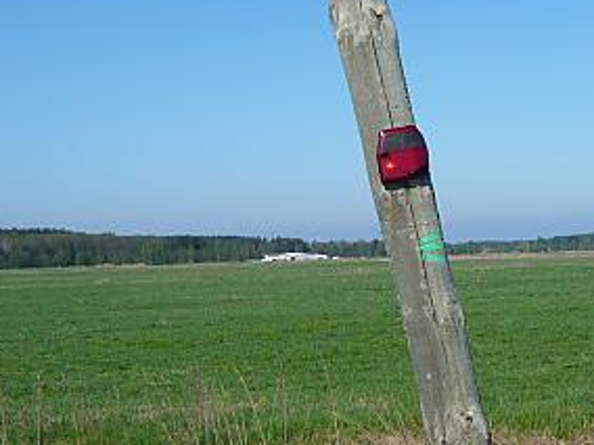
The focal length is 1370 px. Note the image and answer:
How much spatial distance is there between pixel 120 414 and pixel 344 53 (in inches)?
481

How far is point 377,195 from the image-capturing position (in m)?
6.27

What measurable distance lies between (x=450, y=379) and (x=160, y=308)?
52432mm

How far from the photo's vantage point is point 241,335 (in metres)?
38.2

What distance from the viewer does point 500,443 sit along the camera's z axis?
581 inches

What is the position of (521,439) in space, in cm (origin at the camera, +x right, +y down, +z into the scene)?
(247, 241, 1498)

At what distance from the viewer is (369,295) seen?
212ft

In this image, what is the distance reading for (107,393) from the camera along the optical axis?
2199 cm

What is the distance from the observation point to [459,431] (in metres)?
6.09

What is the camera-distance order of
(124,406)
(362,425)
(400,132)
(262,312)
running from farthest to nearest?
(262,312) → (124,406) → (362,425) → (400,132)

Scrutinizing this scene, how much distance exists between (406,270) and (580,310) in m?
40.2

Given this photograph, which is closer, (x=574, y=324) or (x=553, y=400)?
(x=553, y=400)

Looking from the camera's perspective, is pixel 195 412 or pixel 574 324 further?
pixel 574 324

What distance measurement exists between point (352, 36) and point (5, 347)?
3073 cm

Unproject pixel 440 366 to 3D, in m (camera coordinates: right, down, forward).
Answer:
(0.64, 0.65, 6.12)

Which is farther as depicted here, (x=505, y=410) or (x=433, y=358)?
(x=505, y=410)

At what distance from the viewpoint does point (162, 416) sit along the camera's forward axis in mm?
17000

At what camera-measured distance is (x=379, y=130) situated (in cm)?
618

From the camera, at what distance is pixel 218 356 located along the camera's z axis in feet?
101

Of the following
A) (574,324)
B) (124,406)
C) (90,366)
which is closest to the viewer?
(124,406)

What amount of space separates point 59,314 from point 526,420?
134ft

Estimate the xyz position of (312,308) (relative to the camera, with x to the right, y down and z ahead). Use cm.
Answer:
(64, 326, 5271)

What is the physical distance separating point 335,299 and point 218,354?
2900 cm
